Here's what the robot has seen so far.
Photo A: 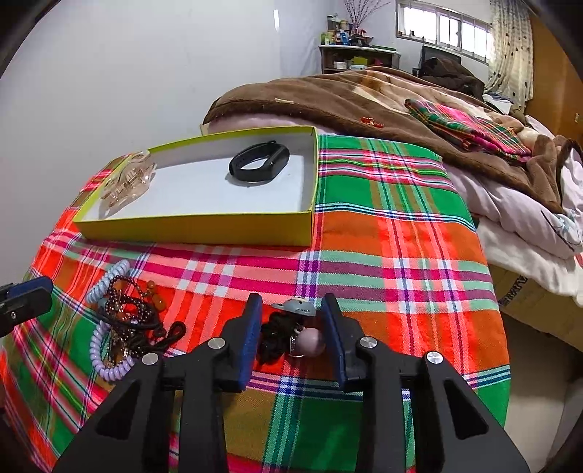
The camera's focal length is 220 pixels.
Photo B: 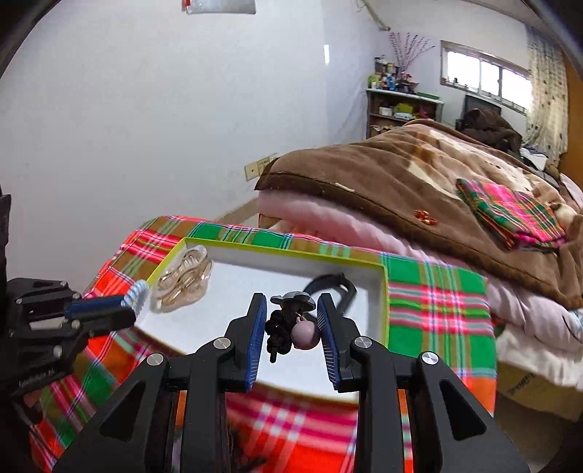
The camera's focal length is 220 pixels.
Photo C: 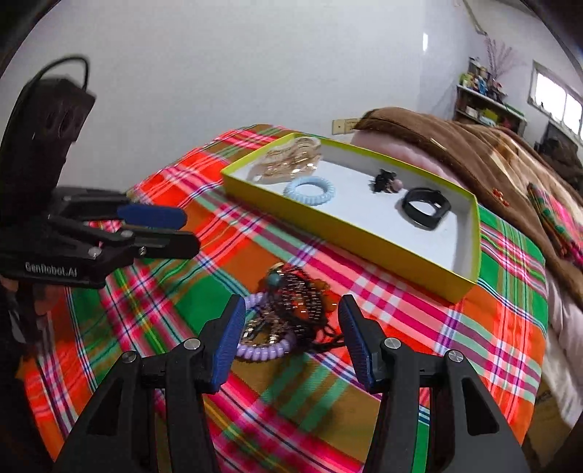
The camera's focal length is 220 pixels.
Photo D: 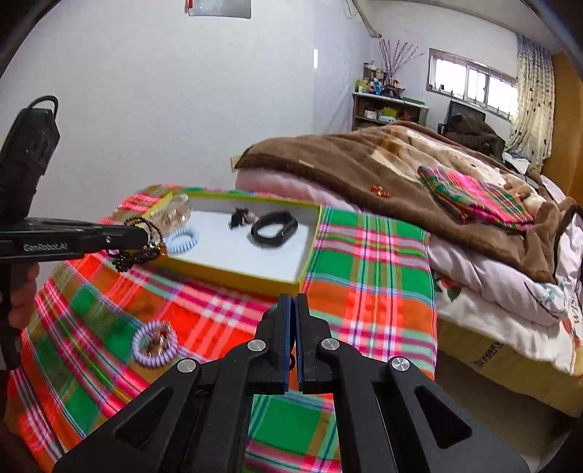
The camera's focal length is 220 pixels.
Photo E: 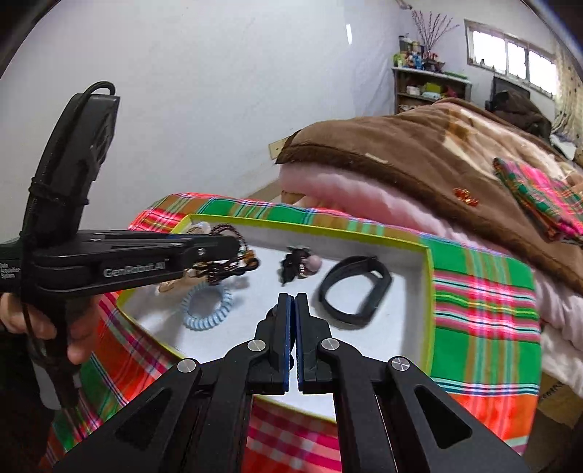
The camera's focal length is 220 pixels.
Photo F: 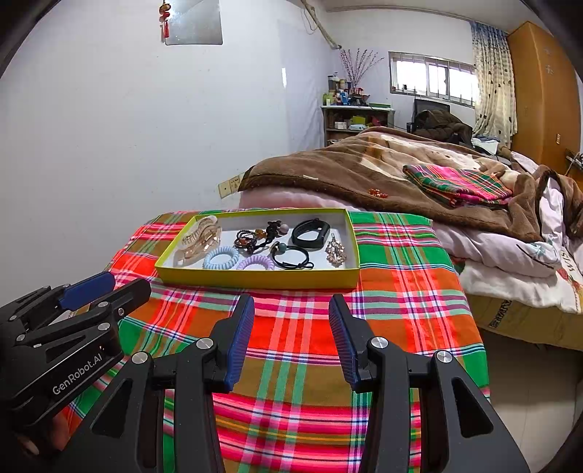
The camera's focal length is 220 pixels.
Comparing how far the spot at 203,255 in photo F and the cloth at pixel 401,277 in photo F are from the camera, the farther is the spot at 203,255 in photo F.
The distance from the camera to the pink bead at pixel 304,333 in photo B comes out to 10.5 cm.
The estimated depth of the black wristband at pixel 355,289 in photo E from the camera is 18.9 cm.
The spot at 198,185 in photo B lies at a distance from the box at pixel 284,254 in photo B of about 86.6 cm.
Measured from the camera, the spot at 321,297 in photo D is 23.2 cm away.
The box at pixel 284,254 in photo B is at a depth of 27.0 cm.
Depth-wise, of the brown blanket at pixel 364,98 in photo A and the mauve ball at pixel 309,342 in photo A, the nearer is the mauve ball.
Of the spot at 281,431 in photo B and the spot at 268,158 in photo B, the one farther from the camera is the spot at 268,158 in photo B.
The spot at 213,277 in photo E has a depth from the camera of 17.0 cm.
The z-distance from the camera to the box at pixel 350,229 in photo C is 17.5 cm.
